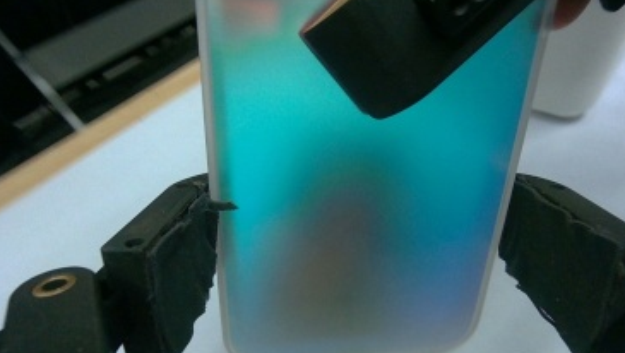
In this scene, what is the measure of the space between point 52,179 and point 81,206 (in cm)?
6.8

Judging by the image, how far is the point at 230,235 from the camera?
88mm

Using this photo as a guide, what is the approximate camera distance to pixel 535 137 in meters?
0.26

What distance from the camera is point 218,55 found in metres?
0.07

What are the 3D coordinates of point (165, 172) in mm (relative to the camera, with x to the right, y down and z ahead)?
(-127, -4, 326)

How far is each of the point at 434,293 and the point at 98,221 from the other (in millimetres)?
288

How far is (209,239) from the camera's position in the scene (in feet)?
0.28

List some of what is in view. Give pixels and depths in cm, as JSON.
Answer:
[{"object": "phone case", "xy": [369, 235], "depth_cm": 8.9}]

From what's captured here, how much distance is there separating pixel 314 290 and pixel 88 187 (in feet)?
1.02

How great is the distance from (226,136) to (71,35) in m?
1.65

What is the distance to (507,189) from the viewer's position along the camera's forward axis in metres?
0.09

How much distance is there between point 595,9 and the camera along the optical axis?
20.4 centimetres

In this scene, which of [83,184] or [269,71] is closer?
[269,71]

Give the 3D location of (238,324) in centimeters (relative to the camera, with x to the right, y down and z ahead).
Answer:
(-2.0, 4.0, 10.0)

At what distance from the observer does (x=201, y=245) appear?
0.08 meters

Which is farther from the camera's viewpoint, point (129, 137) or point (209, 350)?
point (129, 137)

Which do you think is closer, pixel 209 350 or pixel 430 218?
pixel 430 218

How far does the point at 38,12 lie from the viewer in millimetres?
1482
